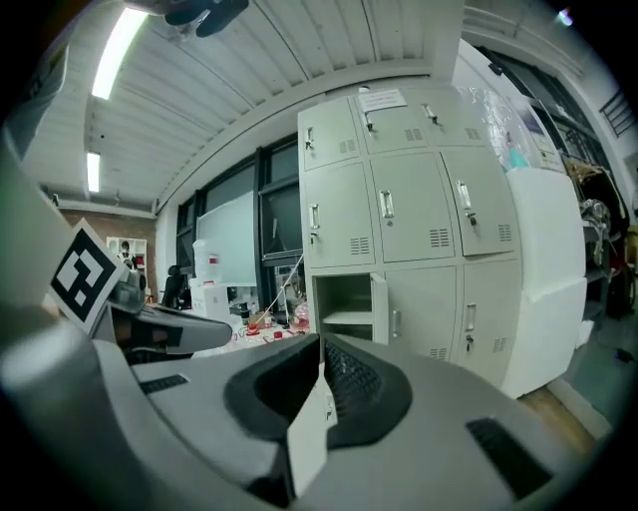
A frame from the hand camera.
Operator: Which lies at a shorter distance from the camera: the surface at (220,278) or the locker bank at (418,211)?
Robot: the locker bank at (418,211)
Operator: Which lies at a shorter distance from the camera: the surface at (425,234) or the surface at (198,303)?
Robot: the surface at (425,234)
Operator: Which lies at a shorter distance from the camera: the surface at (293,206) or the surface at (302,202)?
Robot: the surface at (302,202)
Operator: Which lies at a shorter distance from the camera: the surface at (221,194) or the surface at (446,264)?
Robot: the surface at (446,264)
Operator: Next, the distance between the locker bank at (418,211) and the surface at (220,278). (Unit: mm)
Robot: 1790 millimetres
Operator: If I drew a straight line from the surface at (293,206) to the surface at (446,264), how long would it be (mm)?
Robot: 1520 millimetres
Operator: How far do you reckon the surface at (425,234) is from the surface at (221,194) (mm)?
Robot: 2763 millimetres
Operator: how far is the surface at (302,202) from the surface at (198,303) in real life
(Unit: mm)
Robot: 1446 millimetres
